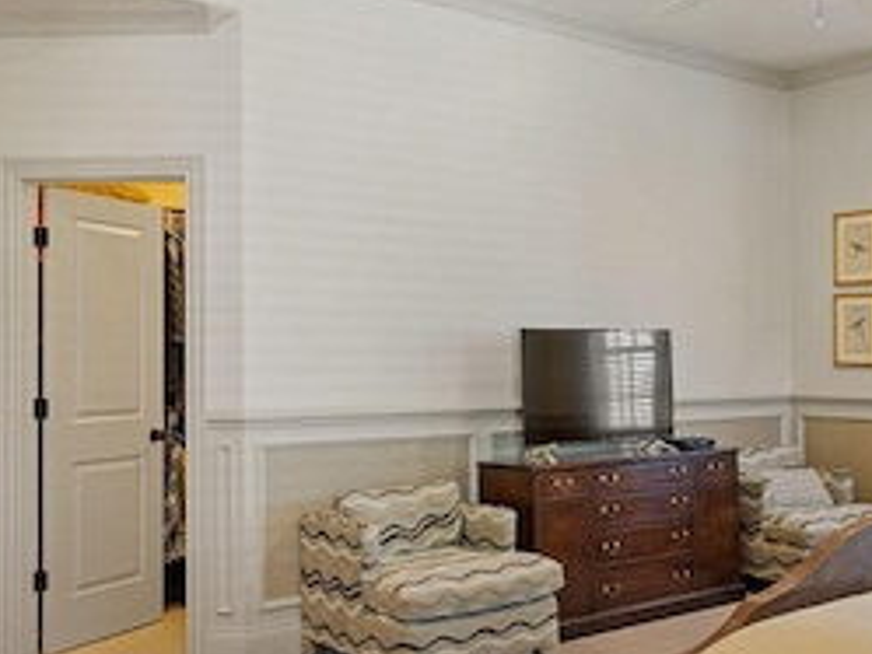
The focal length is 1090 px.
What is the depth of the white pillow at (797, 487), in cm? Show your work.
Opposite edges: (760, 500), (831, 494)
True size ≈ 39.1 cm
Size in the image = √((831 − 760)² + (500 − 494)²) = 71 px
Distance from the camera = focal length × true size ÷ size in the image = 1090 × 39.1 ÷ 71 = 600.3 cm
